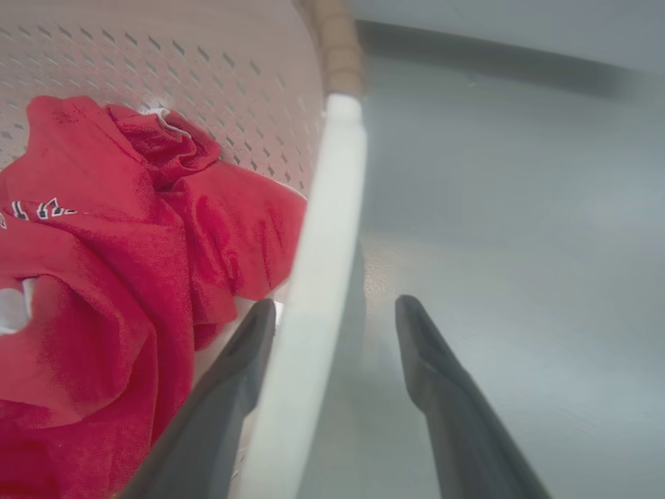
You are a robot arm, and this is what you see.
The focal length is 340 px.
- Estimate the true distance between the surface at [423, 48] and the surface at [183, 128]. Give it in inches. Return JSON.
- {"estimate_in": 6}
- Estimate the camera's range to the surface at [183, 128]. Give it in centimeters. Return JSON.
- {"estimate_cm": 18}
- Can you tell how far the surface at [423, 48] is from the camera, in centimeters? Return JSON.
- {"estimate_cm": 22}
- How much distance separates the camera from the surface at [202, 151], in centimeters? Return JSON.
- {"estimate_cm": 18}
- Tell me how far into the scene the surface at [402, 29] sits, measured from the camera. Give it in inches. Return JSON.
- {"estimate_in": 9}
